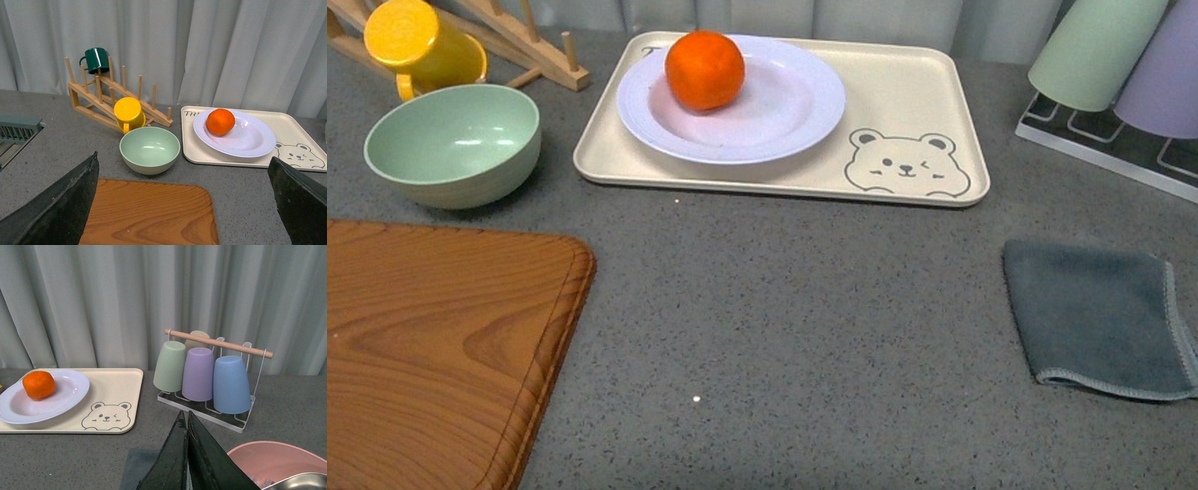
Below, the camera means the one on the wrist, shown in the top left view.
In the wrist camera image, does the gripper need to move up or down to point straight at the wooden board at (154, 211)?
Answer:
down
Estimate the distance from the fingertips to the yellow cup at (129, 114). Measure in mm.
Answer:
408 millimeters
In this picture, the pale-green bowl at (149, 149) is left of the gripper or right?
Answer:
left
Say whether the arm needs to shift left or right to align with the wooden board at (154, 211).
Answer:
left
